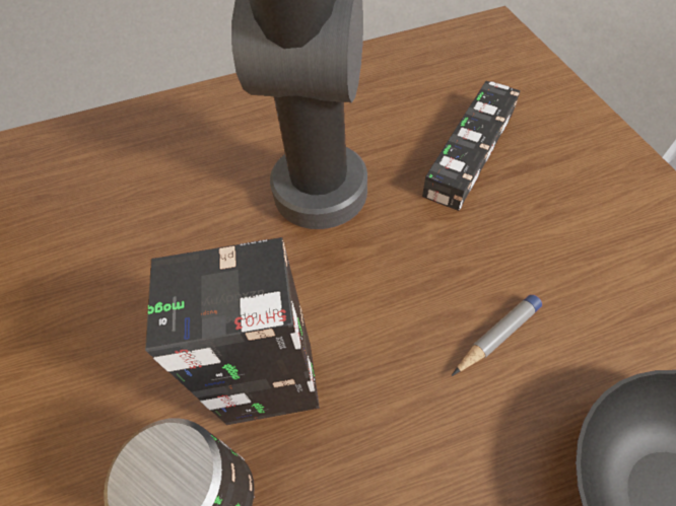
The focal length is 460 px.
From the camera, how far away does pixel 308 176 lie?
481mm

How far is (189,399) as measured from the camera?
41.9 centimetres

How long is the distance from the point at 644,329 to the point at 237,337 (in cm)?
39.4

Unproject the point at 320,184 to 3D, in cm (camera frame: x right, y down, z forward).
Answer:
(-1.9, -7.4, 48.9)

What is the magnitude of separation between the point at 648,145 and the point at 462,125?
0.237 metres

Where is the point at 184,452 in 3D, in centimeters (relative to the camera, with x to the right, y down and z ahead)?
(-9.9, 12.8, 28.9)

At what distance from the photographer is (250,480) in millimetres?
360

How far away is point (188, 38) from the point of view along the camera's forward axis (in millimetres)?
2394

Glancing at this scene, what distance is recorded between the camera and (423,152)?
0.580 m

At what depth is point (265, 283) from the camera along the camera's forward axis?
275mm

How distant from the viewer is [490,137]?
1.766 ft

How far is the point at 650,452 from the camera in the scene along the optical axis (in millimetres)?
370

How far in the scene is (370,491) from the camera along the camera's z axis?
14.49 inches

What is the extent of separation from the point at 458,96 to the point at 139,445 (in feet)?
1.861

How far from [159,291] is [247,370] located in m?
0.078

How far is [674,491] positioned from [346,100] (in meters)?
0.414

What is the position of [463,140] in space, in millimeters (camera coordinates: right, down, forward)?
(147, -132, 538)
